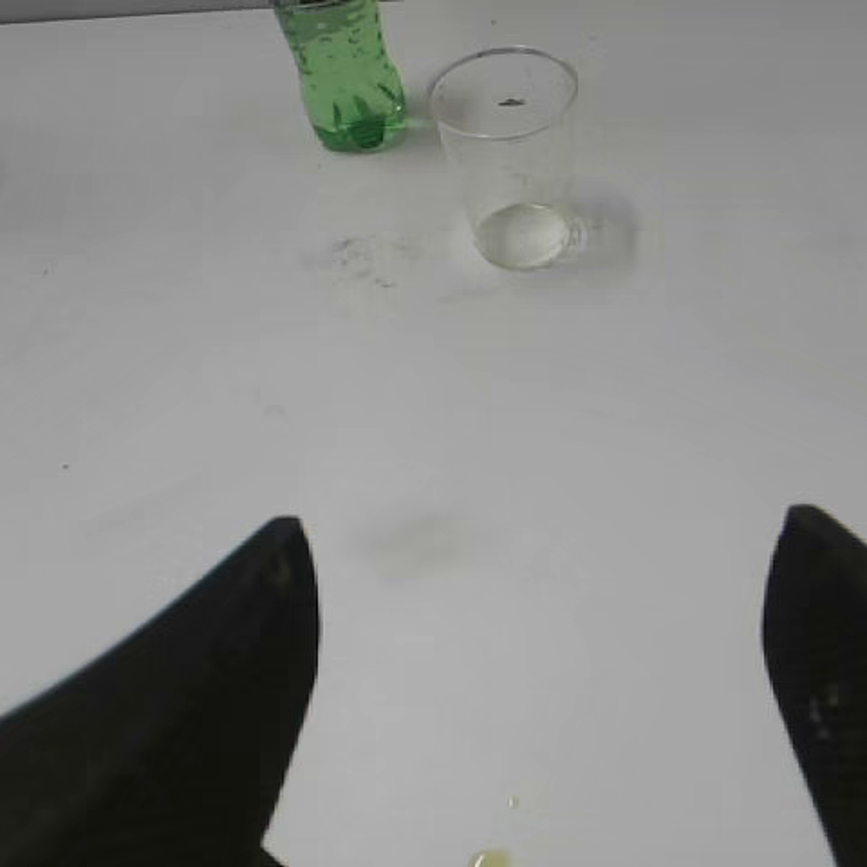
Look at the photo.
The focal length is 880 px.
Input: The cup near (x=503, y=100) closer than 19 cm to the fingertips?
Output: no
